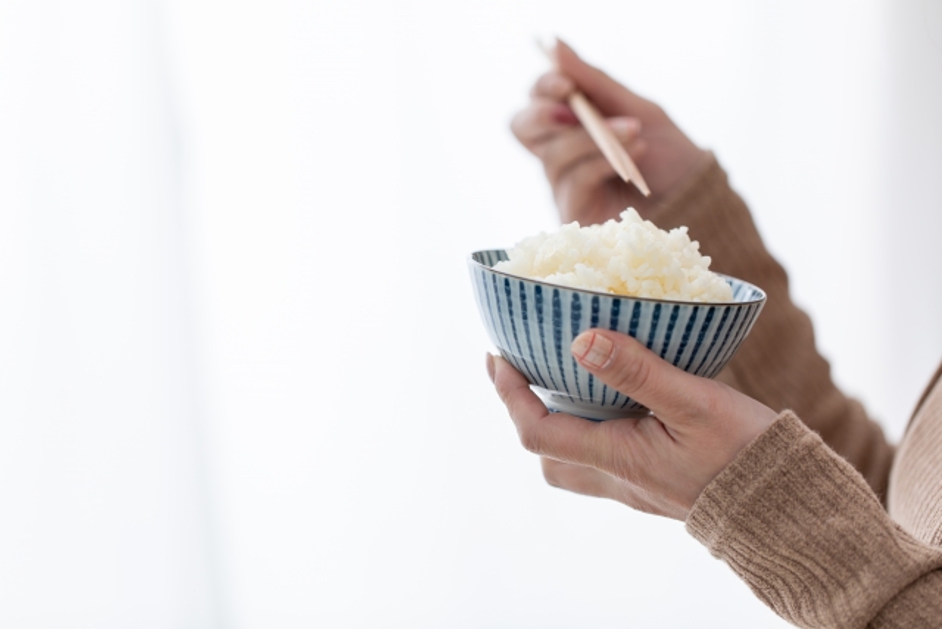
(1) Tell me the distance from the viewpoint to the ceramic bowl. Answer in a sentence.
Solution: In this image, the depth of the ceramic bowl is roughly 0.459 meters.
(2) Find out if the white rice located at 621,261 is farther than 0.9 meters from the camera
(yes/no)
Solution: no
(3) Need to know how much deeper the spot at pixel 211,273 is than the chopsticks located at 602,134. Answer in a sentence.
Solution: Taking the chopsticks located at 602,134 as the reference, the spot at pixel 211,273 is farther away by 0.291 meters.
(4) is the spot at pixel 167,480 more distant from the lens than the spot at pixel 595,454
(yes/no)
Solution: yes
